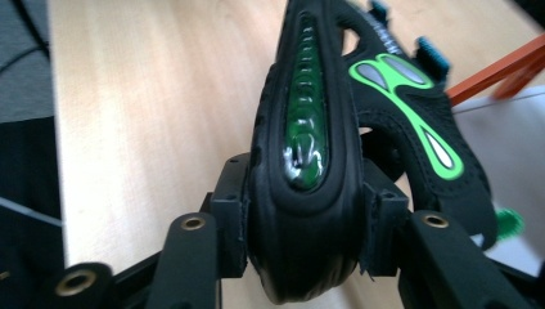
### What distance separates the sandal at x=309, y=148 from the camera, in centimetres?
7.5

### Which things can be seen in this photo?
A black and green sandal-like shoe, dark gripper jaws, a light wooden tabletop, an orange bar, and some dark material with a thin cable on the left.

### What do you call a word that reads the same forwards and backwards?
A palindrome

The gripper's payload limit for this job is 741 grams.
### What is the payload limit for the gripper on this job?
The payload limit is 741 grams.

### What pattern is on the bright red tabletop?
The tabletop isn't red; it is a pale wood colour with a faint grain.

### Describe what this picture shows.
A dark gripper holds a piece of black footwear with green accents by its toe above a light wooden table.

